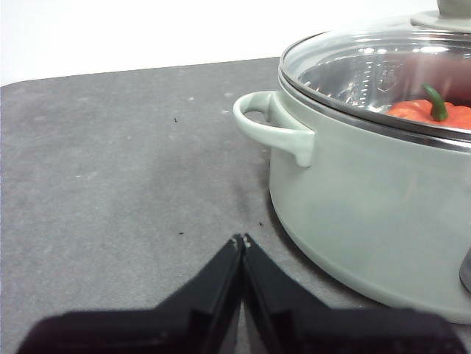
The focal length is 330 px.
- Looking down the gripper's axis, how far ahead of the tips is the lid @ [383, 66]? Tell me briefly.
- 224 millimeters from the fingertips.
- The pumpkin @ [433, 111] — how far ahead of the fingertips along the approach axis? Tell me briefly.
- Looks like 127 millimeters.
- What is the distance that the fingertips are from the steamer @ [368, 214]? Tell me briefly.
- Estimated at 90 millimeters.
- Should the hand be moved left or right to match up with the lid @ [383, 66]? Tell me briefly.
- Hmm, right.
- In the wrist view, how should the gripper be shifted to sit in line with the pumpkin @ [433, 111]? Answer in a sentence.
- 138 millimeters to the right and 32 millimeters up should do it.
- From the end effector's own viewpoint, up or down to point at the lid @ [383, 66]? Tell me briefly.
- Up, in its own frame.
